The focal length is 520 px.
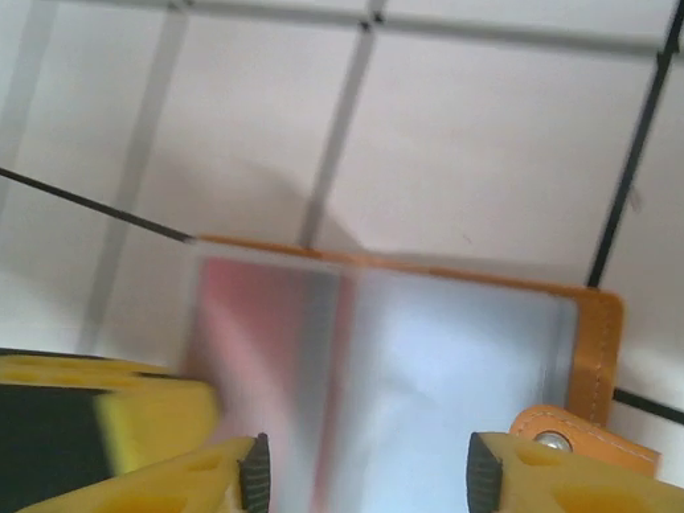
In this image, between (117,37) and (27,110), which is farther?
(27,110)

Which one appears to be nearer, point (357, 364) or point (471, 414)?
point (471, 414)

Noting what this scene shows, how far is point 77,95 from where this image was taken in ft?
0.87

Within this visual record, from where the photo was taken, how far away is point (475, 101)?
0.17 metres

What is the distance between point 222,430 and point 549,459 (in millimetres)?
124

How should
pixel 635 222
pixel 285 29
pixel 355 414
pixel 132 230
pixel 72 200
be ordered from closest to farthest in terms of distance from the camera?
pixel 635 222 → pixel 355 414 → pixel 285 29 → pixel 132 230 → pixel 72 200

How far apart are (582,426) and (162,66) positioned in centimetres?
22.4

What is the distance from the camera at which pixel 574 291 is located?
0.15 meters

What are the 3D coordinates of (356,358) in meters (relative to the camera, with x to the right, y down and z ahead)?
(0.005, 0.035, 0.177)

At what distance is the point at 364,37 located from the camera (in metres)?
0.20

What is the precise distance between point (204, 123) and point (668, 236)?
0.591 feet

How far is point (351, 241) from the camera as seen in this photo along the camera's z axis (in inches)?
7.49

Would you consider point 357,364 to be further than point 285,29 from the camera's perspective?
No

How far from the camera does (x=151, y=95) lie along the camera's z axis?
24.3 centimetres

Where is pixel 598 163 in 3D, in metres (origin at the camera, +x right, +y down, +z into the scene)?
(0.078, -0.028, 0.156)

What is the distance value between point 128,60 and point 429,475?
0.741 ft

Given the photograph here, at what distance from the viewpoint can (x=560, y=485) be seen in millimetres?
68

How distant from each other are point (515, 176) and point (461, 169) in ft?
0.06

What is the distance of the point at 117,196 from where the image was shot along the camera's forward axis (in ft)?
0.81

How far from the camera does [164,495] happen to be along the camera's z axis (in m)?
0.07

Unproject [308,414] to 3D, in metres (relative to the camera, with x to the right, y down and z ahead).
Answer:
(-0.011, 0.055, 0.180)

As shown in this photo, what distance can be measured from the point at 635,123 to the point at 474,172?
49 mm

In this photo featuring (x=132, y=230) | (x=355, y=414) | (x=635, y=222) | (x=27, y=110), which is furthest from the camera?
(x=27, y=110)
